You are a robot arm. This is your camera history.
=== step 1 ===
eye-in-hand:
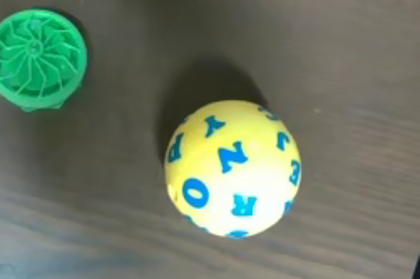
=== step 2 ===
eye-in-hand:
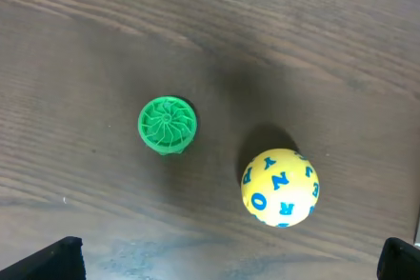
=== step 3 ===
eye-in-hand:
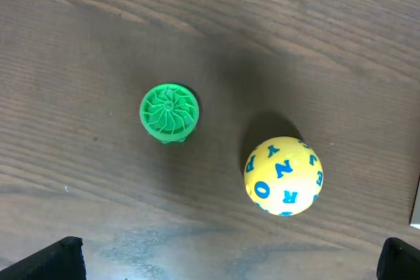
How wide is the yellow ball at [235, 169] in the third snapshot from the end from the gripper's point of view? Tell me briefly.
Around 2.5 inches across.
